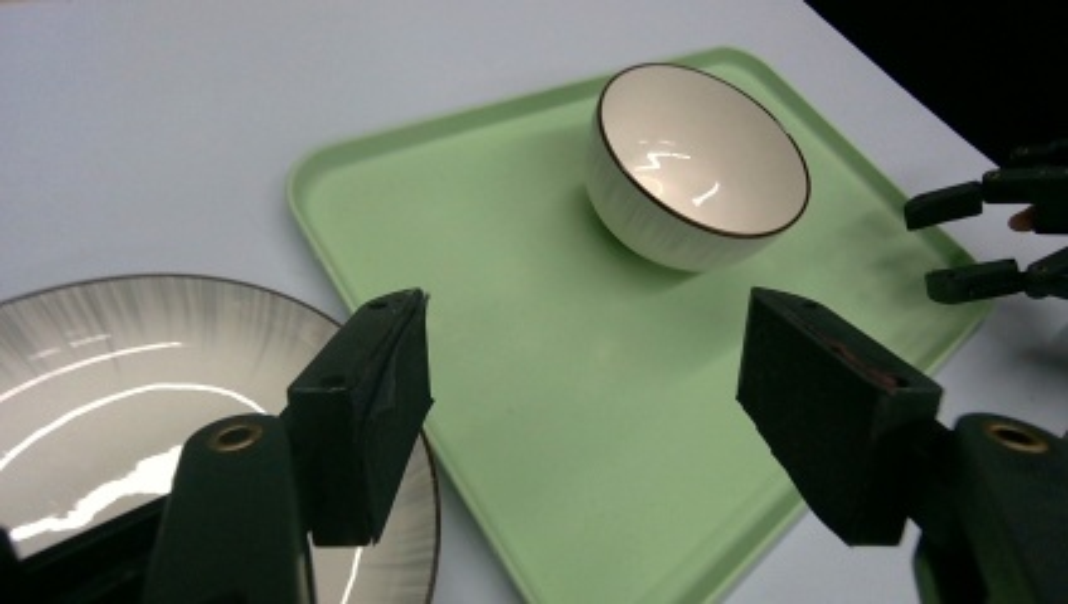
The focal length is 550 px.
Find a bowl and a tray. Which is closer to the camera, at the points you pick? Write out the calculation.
Bowl: at (698, 184), depth ≈ 31.7 cm
Tray: at (628, 494), depth ≈ 23.4 cm
Comparison: 23.4 < 31.7
Closer: tray
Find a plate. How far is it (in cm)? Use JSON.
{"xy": [142, 356], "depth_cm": 20.0}
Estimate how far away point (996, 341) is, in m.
0.358
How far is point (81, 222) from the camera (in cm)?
22.9
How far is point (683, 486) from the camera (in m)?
0.243
